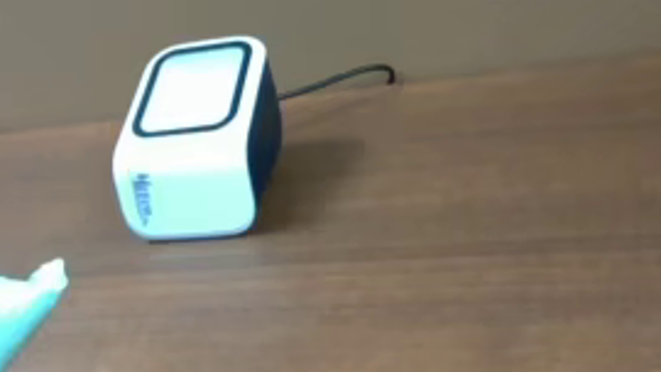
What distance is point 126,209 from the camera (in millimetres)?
494

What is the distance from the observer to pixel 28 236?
54.9 cm

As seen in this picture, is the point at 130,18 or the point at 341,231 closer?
the point at 341,231

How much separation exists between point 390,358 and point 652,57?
33.4 cm

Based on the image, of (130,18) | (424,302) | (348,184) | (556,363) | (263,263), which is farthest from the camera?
(130,18)

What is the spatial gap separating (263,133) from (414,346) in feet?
0.616

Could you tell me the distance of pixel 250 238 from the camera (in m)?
0.484

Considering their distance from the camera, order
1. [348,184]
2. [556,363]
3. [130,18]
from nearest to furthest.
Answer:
[556,363]
[348,184]
[130,18]

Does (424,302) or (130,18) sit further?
(130,18)

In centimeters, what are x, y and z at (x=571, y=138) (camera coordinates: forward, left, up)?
(50.1, -15.2, 3.1)

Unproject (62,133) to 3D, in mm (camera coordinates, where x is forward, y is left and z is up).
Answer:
(695, 236, 47)

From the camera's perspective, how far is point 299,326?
1.330ft

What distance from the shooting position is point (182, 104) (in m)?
0.506

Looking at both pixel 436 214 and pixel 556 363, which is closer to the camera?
pixel 556 363

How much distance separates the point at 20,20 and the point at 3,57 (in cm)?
4.3

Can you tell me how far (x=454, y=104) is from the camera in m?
0.581

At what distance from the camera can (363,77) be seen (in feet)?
2.074

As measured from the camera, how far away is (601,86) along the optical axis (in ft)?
1.815

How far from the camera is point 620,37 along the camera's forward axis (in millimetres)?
577

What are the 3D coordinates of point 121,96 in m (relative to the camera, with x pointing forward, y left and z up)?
(0.684, 0.182, 0.078)

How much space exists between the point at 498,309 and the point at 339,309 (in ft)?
0.261

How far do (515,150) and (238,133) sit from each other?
0.572 feet

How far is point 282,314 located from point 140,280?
10.2cm
